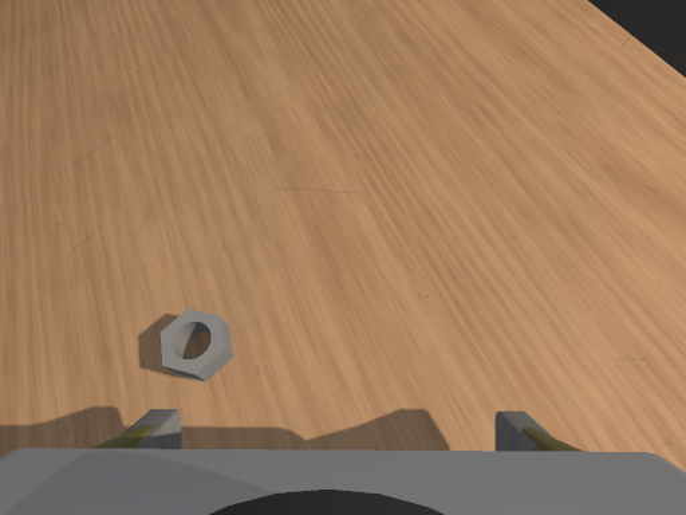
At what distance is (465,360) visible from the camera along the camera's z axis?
0.590ft

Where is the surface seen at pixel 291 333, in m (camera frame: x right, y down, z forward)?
(-0.023, 0.034, 0.190)

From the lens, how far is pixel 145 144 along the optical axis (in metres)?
0.249

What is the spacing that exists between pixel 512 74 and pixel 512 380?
0.187 m

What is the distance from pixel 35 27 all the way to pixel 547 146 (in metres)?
0.363

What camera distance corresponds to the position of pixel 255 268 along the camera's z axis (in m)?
0.206

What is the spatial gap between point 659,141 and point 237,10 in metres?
0.285

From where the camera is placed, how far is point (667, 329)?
18.1 cm

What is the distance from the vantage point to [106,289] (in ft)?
0.673

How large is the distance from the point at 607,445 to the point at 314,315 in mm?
127

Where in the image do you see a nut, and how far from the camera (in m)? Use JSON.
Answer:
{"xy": [185, 333], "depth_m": 0.185}

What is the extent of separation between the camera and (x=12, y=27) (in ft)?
1.021

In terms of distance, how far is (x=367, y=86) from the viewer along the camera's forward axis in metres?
0.262

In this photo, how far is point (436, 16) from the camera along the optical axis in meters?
0.290

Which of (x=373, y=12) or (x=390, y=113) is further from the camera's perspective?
(x=373, y=12)

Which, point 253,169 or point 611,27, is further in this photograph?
point 611,27

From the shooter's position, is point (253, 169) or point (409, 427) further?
point (253, 169)

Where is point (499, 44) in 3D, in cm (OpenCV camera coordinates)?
(10.1, -13.7, 27.3)
